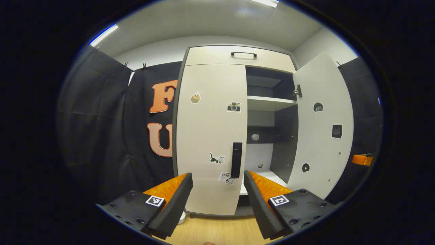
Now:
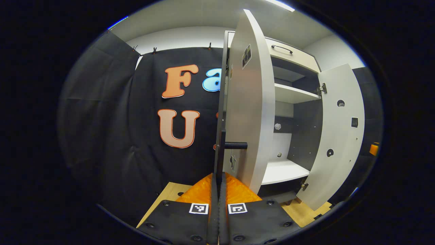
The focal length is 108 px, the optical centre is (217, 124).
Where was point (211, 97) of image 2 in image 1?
hidden
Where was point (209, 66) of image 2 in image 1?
hidden
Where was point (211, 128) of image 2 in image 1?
hidden
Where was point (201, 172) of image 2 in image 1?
hidden
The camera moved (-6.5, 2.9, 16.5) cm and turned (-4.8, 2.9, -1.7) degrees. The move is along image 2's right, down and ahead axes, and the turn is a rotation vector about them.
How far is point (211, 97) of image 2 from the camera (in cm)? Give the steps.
In image 1: hidden, so can't triangulate
Depth: about 29.5 cm
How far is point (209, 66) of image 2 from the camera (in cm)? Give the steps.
In image 1: hidden, so can't triangulate
Depth: about 29.1 cm
